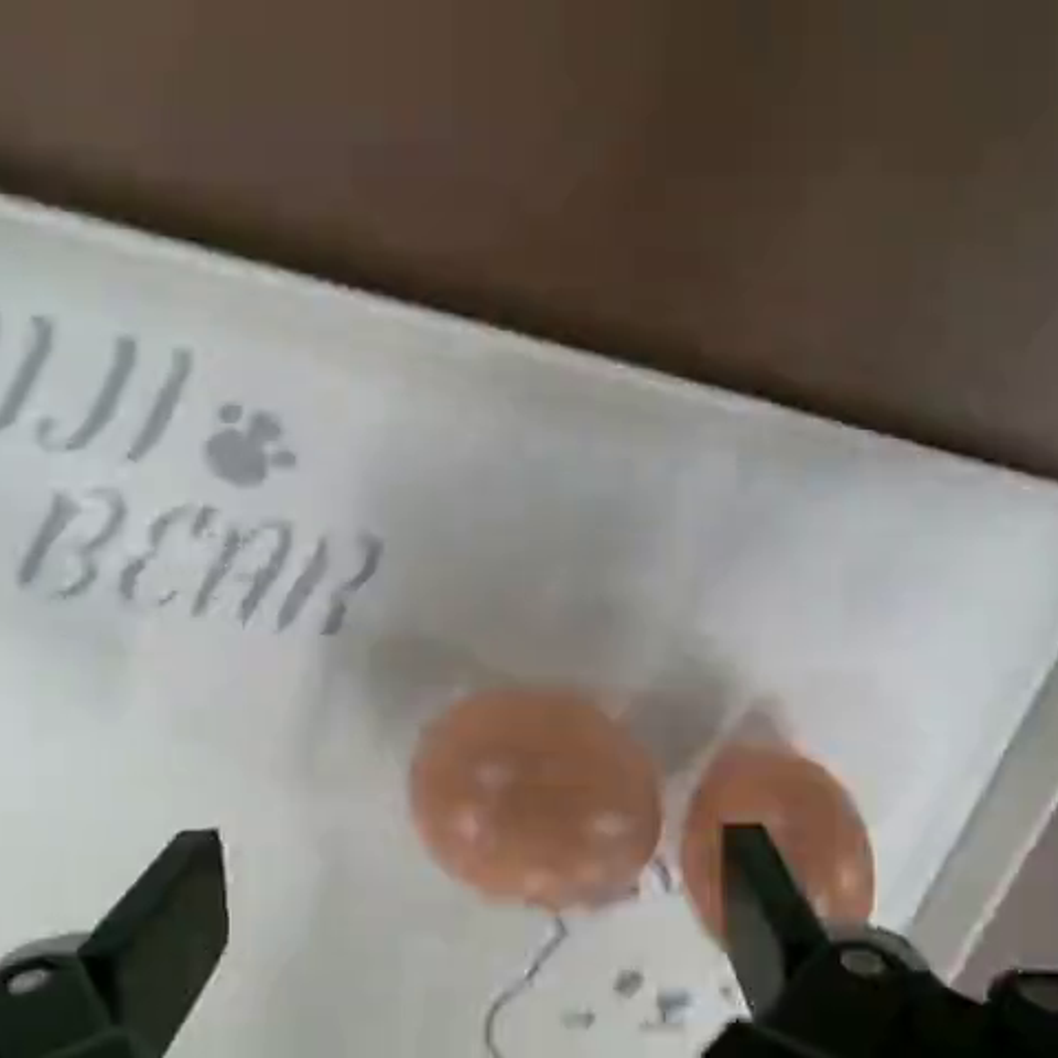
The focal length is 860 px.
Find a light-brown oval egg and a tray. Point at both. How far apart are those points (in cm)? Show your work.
Light-brown oval egg: at (536, 803), depth ≈ 16.2 cm
Tray: at (71, 402), depth ≈ 15.3 cm
Difference across the image ≈ 11.3 cm
Depth difference = 16.2 - 15.3 = 0.9 cm
Total distance = √(difference across the image² + depth difference²) = √(11.3² + 0.9²) = 11.3 cm
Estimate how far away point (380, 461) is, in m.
0.17
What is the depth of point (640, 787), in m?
0.17
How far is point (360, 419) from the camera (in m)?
0.16
